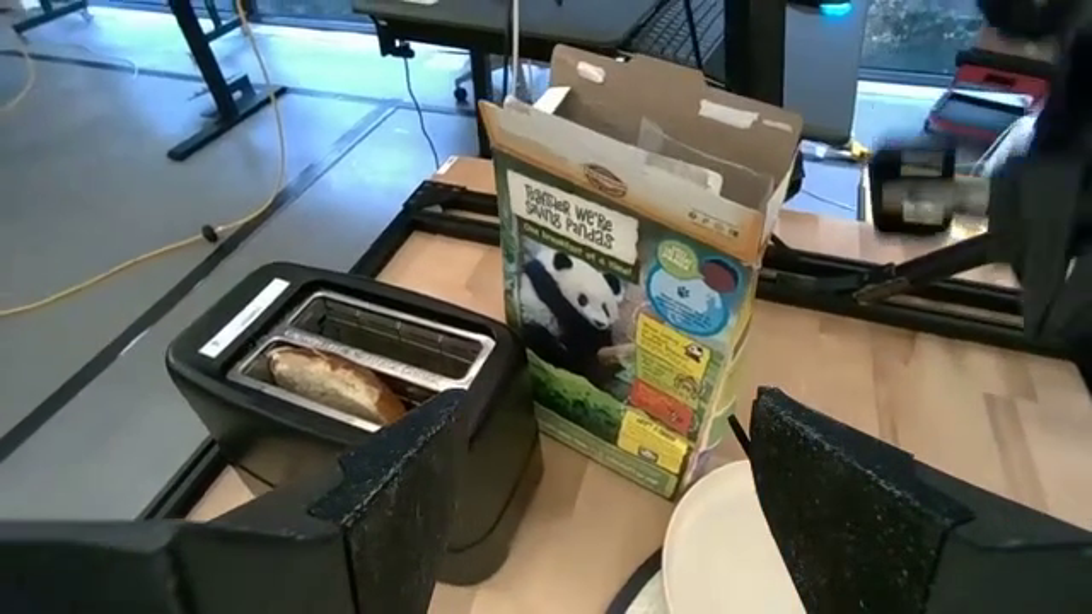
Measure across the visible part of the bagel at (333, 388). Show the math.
True size ≈ 2.9 cm
Endpoints: (326, 406), (346, 359)
Size in pixels = √((346 - 326)² + (406 - 359)²) = 51 px
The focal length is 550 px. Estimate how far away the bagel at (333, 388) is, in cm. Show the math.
Depth = focal length × true size / size in pixels = 550 × 2.9 / 51 = 31.3 cm
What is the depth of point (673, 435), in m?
0.365
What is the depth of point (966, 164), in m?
0.266
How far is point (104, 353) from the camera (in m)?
1.637
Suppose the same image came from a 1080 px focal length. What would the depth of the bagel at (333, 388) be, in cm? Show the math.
Depth = focal length × true size / size in pixels = 1080 × 2.9 / 51 = 61.4 cm
